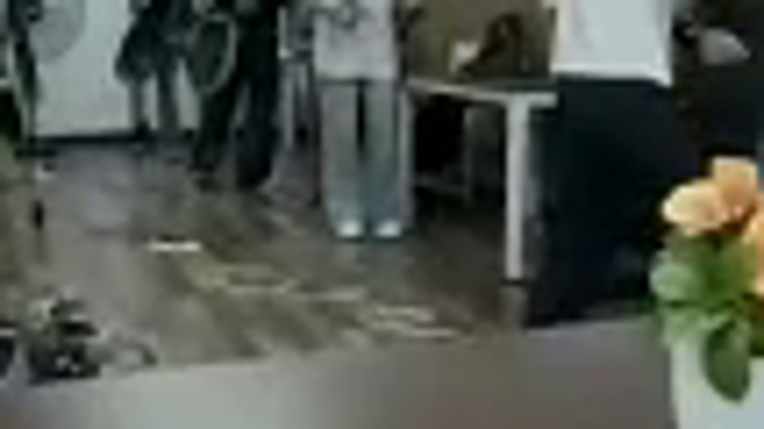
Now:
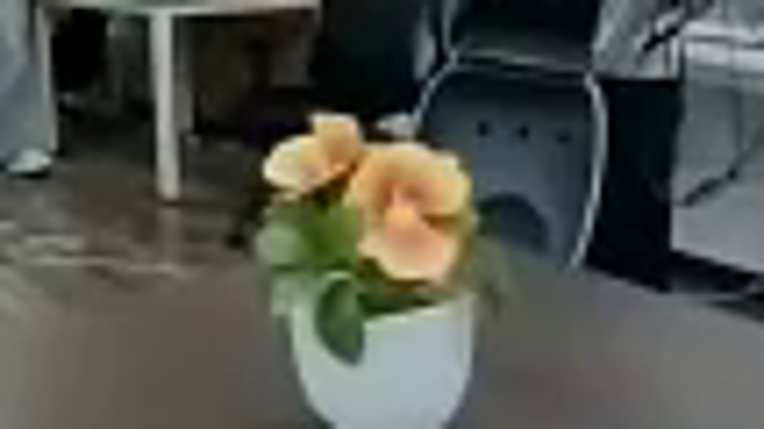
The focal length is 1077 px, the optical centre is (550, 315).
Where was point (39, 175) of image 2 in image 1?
[396, 246]
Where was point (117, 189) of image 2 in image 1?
[466, 267]
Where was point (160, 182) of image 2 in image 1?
[506, 262]
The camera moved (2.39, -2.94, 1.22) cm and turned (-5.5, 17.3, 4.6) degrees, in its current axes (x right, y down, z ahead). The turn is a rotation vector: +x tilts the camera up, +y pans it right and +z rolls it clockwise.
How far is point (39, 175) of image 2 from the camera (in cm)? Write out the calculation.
Same point in image 1: (396, 246)
Lens distortion: too large to triangulate
Estimated depth ≈ 399.0 cm
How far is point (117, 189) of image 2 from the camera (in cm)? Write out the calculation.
Same point in image 1: (466, 267)
Lens distortion: too large to triangulate
Estimated depth ≈ 381.9 cm
